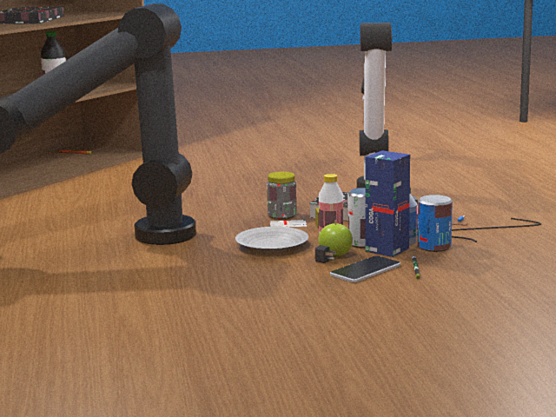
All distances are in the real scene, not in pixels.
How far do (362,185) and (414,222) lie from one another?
1.432 ft

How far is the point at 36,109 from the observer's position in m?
2.143

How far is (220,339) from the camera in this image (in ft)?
5.832

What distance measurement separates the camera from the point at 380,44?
2502 mm

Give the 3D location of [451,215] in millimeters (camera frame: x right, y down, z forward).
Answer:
(375, 14, 2207)

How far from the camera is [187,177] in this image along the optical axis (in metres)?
2.337

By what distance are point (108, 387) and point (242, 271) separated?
0.570m

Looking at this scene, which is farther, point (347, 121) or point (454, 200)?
point (347, 121)

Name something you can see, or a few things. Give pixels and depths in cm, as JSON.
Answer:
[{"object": "jar", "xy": [281, 195], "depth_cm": 245.8}, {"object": "card", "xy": [288, 223], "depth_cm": 244.1}]

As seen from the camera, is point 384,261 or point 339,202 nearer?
point 384,261

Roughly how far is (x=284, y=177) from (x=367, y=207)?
31.9 cm

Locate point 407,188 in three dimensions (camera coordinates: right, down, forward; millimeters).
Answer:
(279, -44, 2193)

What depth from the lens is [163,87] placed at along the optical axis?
2.244 metres

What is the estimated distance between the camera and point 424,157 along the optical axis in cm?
308.1

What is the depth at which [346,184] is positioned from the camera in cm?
279.1

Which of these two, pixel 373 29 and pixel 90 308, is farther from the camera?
pixel 373 29

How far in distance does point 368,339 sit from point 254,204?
911 millimetres

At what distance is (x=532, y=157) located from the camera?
3.049 meters
